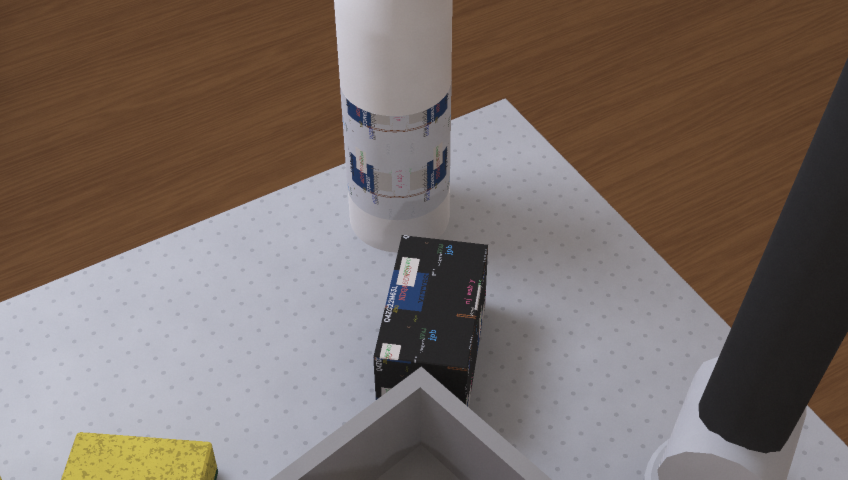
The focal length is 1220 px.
> Which of the surface at [221, 164] or the box @ [433, 314] is the shorter distance from the camera? Tell me briefly.
It's the box @ [433, 314].
> Which of the surface at [63, 204] or the surface at [412, 203] is the shorter distance from the camera? Tell me briefly.
It's the surface at [412, 203].
> Which of the surface at [677, 27] or the surface at [372, 288] is the shorter distance from the camera? Tell me briefly.
It's the surface at [372, 288].
> Along the viewing direction, how far away is the surface at [333, 152]? Round it. Tell me briefly.
Maybe 7 ft.
